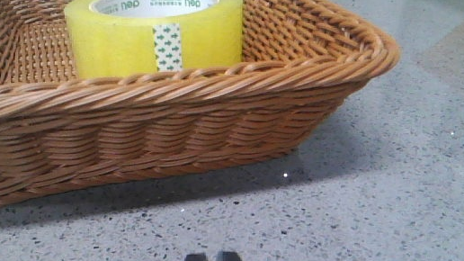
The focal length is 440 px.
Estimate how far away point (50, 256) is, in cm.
19.0
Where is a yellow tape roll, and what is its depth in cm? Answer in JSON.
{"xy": [133, 29], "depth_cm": 24.0}
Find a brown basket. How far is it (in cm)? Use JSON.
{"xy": [15, 130], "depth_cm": 17.0}
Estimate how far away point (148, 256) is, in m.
0.190
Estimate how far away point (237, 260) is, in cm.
10.7
